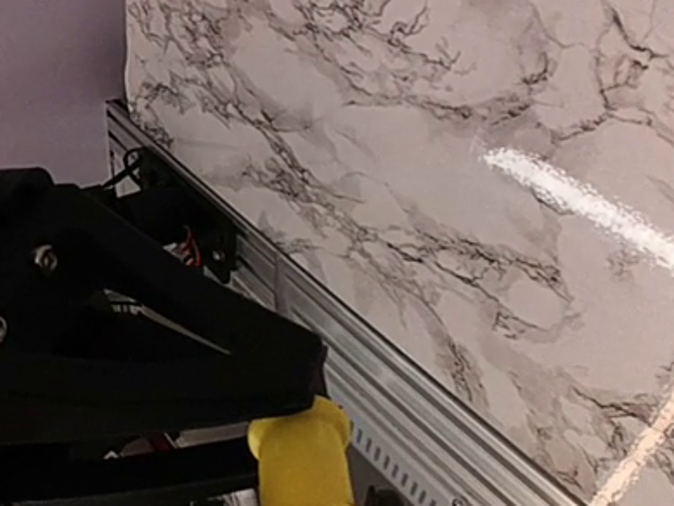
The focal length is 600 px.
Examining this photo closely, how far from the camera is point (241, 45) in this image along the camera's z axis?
17.23 inches

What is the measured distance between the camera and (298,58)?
39.1 cm

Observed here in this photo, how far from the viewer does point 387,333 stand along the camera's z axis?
413 mm

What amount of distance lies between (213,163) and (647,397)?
1.339 feet

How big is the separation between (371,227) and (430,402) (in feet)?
0.413

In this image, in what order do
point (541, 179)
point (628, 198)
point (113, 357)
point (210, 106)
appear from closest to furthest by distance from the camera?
point (113, 357) < point (628, 198) < point (541, 179) < point (210, 106)

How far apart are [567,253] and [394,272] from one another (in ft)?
0.431

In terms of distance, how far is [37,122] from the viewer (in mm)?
658

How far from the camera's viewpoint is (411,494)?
44.8 cm

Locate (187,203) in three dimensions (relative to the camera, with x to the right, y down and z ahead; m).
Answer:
(-0.145, -0.048, 0.570)

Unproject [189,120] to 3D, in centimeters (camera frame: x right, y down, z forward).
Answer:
(-13.9, -12.5, 54.5)

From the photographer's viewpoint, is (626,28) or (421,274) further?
(421,274)

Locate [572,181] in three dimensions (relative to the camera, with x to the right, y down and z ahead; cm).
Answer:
(11.1, -3.2, 26.6)

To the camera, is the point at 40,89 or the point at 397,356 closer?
the point at 397,356

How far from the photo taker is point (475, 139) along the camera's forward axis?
0.303 meters

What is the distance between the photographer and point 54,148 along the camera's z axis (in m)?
0.694

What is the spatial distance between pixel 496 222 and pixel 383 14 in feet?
0.433

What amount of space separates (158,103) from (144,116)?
0.044 m

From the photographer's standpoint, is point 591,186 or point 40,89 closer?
point 591,186

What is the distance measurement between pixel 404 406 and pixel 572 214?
8.22 inches

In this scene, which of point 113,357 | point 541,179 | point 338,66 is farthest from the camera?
point 338,66

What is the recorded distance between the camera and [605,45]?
0.229 meters

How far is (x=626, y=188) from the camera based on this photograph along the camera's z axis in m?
0.245
